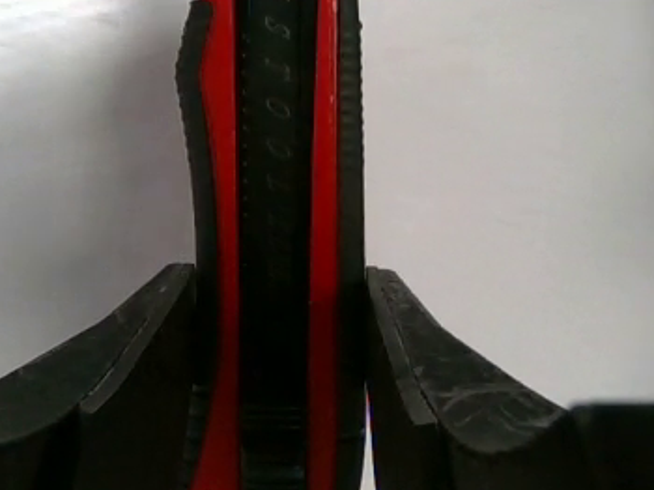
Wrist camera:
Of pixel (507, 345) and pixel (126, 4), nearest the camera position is pixel (126, 4).
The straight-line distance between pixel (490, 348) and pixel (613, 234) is 61 mm.
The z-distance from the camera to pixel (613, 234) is 266 mm.
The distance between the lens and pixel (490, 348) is 258 mm.
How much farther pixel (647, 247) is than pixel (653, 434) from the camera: 239 mm.
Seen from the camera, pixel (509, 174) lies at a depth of 243 mm.
